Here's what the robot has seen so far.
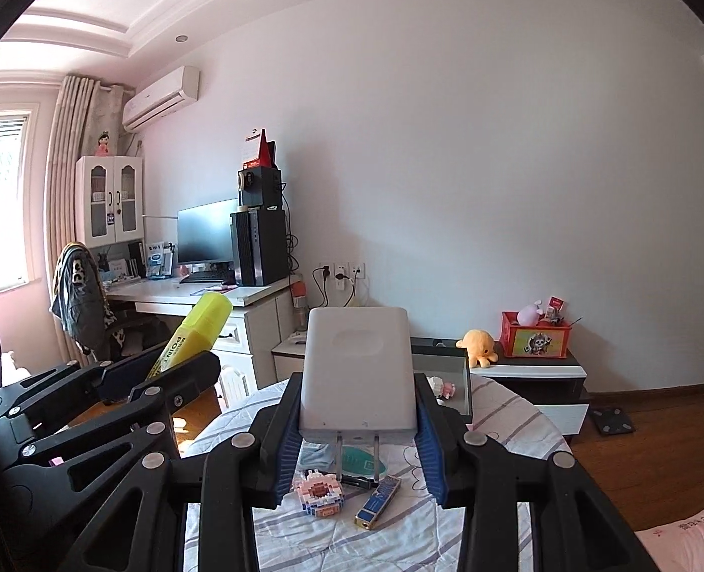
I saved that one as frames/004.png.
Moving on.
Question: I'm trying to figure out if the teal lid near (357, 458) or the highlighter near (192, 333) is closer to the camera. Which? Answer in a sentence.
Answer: It's the highlighter.

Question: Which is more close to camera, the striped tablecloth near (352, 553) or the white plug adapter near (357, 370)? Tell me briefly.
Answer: Going with the white plug adapter.

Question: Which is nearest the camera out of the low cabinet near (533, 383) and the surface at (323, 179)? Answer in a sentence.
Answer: The closer one is the low cabinet near (533, 383).

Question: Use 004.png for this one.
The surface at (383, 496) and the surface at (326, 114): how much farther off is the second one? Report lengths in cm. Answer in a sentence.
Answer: My estimate is 124.7 centimeters.

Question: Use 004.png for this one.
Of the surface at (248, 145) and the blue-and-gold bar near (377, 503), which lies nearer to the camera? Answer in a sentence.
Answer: The blue-and-gold bar near (377, 503) is closer.

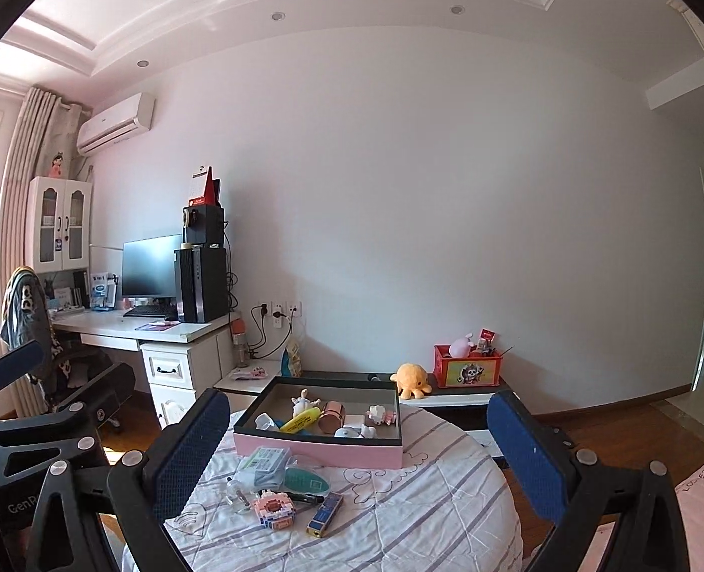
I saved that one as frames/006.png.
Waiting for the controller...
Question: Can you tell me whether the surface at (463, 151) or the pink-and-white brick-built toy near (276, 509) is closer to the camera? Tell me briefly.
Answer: Closer: the pink-and-white brick-built toy near (276, 509)

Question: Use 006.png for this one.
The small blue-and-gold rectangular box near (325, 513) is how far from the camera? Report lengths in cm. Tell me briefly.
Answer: Somewhere near 31.4 centimeters.

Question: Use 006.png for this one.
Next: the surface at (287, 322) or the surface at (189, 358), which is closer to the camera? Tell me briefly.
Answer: The surface at (189, 358), it seems.

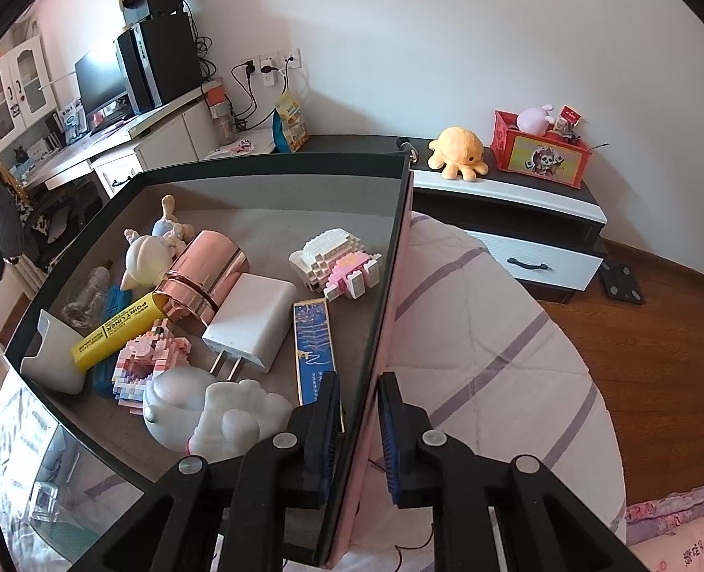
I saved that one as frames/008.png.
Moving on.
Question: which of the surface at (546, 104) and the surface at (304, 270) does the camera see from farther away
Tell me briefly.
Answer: The surface at (546, 104), by depth.

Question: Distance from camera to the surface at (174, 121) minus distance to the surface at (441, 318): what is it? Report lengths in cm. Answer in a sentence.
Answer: Depth difference is 68.0 centimeters.

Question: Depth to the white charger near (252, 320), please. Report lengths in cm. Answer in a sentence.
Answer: It's about 15.9 centimeters away.

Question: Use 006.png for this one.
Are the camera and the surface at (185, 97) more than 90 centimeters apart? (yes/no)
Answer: yes

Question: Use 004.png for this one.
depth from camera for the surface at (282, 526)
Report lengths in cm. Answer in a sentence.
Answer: It's about 25.2 centimeters away.

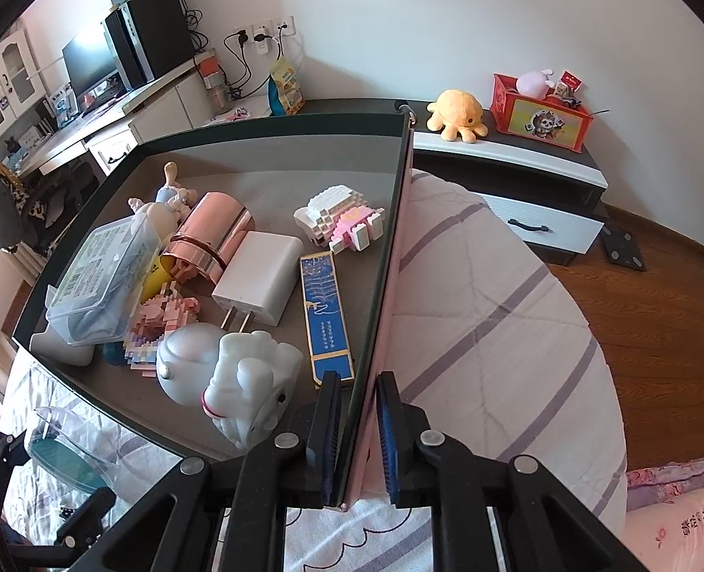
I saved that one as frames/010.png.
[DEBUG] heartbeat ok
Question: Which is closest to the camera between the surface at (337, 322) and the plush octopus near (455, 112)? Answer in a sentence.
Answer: The closer one is the surface at (337, 322).

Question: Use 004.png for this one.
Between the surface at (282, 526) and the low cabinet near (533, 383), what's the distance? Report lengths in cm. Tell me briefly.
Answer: Somewhere around 126.4 centimeters.

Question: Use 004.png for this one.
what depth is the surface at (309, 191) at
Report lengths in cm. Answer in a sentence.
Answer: Its depth is about 163.5 centimeters.

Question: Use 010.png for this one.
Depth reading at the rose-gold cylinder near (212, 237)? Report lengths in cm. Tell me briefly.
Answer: Maybe 16.7 centimeters.

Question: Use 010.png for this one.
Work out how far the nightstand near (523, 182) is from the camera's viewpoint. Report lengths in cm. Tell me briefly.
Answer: About 85.1 centimeters from the camera.

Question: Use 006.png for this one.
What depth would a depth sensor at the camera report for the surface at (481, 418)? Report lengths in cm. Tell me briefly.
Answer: 126.7 centimeters, roughly.

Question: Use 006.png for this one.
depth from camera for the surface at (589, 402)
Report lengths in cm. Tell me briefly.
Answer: Somewhere near 155.1 centimeters.

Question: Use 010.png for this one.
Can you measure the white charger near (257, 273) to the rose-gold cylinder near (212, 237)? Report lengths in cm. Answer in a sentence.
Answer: That's roughly 3.6 centimeters.

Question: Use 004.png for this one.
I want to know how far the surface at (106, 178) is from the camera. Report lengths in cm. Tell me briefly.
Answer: About 169.2 centimeters.

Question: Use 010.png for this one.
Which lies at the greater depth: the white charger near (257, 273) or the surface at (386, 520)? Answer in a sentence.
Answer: The white charger near (257, 273) is deeper.

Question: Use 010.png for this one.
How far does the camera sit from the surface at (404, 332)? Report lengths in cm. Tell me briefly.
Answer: 16.3 centimeters.

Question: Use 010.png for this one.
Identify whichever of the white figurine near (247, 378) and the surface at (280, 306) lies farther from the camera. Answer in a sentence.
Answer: The surface at (280, 306) is farther.

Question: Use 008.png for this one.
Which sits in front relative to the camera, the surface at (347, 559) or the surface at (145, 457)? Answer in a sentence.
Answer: The surface at (347, 559) is closer.

